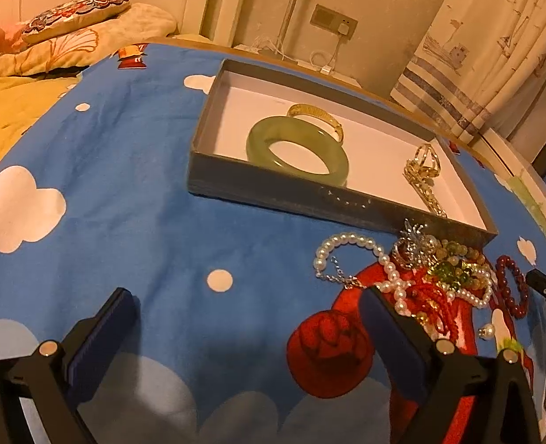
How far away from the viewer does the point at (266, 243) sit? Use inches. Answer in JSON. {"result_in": 6.1}
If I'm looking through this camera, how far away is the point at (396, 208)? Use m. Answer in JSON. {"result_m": 0.175}
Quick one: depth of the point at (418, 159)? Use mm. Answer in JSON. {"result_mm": 301}
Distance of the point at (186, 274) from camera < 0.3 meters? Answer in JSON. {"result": true}
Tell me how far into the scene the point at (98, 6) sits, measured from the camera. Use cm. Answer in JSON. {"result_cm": 47.6}
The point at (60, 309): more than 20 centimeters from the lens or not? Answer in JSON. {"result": false}
